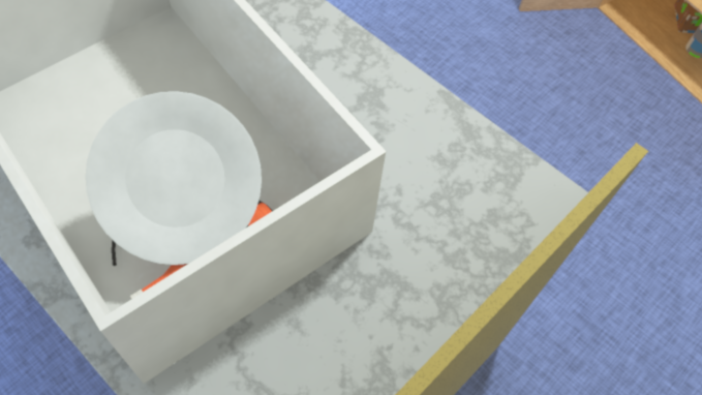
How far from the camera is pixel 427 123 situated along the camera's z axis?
1167mm

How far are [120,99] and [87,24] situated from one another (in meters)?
0.148

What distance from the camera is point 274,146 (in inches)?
44.34

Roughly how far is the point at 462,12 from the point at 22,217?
1.658 metres

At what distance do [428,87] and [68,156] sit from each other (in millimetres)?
614

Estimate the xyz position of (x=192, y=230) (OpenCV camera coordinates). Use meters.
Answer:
(-0.224, 0.046, 0.965)

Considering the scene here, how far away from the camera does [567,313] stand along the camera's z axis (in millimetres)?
1790

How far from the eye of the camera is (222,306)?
2.959ft

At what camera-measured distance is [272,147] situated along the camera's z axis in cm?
112.5

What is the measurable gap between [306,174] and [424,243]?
0.712 ft

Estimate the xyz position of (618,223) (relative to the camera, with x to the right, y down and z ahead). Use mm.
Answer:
(729, 73, 1930)

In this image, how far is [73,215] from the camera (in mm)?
1044

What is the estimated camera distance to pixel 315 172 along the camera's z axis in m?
1.091

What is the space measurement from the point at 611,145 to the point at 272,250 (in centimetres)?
148.2

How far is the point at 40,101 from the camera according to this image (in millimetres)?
1149

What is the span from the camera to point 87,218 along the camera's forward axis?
1043 mm

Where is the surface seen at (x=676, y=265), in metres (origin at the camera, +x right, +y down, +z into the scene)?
(0.859, 0.180, 1.875)
